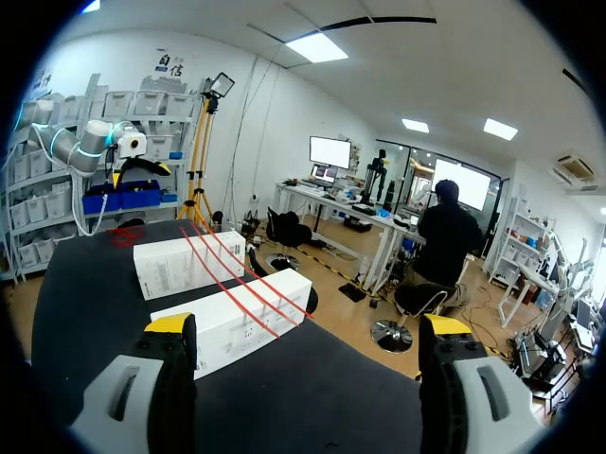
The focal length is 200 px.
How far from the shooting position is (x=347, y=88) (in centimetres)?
281.8

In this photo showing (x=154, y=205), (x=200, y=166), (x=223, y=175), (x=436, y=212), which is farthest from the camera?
(x=223, y=175)

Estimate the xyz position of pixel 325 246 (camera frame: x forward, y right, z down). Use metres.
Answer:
(2.804, 0.240, 0.208)

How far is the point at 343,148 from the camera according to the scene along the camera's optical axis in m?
2.259

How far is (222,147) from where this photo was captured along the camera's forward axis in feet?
7.482

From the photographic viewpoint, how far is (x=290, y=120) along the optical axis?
2.952 meters

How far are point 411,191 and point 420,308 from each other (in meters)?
4.850

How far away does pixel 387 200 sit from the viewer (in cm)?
477.0

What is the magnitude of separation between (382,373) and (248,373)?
0.242 m

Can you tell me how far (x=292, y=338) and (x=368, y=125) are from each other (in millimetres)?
5888

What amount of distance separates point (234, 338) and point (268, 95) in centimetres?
314.0

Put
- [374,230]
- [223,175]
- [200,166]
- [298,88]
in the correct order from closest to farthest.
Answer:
[200,166] < [223,175] < [298,88] < [374,230]

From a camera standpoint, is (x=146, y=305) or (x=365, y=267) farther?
(x=365, y=267)

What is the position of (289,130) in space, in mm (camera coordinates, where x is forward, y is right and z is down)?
(3030, -317, -1683)

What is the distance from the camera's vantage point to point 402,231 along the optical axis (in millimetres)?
1549

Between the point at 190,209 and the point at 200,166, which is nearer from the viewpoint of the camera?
the point at 190,209

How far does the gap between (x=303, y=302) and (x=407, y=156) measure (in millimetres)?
5863

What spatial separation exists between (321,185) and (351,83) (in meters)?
1.945

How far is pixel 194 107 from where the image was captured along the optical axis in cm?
138.1

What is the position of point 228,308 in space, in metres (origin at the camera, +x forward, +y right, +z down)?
(0.252, -0.113, 0.110)

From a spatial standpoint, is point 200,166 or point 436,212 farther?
point 200,166

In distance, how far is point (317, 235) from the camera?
2.675 meters

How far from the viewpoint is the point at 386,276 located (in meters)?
2.131
